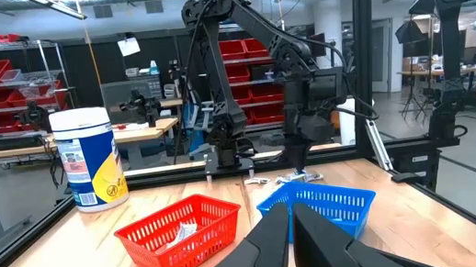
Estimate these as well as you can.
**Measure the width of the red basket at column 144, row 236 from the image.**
about 157 mm

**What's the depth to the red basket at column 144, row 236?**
about 446 mm

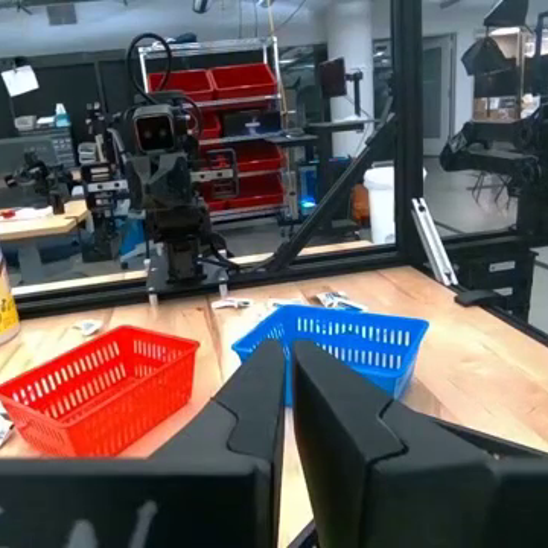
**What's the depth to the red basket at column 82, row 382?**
about 476 mm

